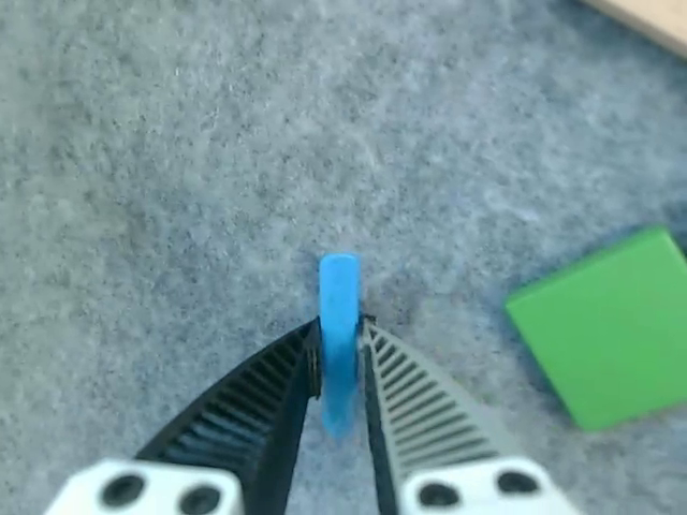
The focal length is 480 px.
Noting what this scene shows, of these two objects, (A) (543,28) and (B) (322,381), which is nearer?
(A) (543,28)

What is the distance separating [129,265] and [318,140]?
0.197ft

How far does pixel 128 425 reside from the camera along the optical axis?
0.140 metres

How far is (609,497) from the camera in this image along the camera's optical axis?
4.26 inches

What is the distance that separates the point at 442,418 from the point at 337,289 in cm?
3.7

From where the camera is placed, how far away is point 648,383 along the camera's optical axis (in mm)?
89

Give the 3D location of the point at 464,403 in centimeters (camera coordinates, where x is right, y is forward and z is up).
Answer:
(2.2, 8.9, -2.7)

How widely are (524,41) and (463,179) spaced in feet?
0.087

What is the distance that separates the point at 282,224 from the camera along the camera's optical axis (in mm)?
110

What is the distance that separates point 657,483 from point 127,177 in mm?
138

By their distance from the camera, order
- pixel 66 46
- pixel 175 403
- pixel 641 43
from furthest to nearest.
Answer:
pixel 175 403 > pixel 66 46 > pixel 641 43

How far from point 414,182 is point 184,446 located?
65mm

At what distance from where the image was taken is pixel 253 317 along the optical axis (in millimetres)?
119

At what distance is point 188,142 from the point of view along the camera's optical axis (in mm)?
110

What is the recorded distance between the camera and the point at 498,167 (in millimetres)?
94

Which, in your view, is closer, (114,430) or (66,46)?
(66,46)

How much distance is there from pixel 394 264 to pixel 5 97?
0.340ft

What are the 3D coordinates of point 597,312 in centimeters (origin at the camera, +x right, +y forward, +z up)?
(4.6, 8.8, -1.0)

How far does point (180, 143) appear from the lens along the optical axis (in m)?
0.110

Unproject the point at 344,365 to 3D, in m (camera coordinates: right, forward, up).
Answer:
(0.000, 0.115, -0.026)

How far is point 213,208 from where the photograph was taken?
4.45 inches

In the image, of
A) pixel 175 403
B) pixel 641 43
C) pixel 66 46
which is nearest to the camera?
pixel 641 43

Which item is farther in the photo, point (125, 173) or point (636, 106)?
point (125, 173)
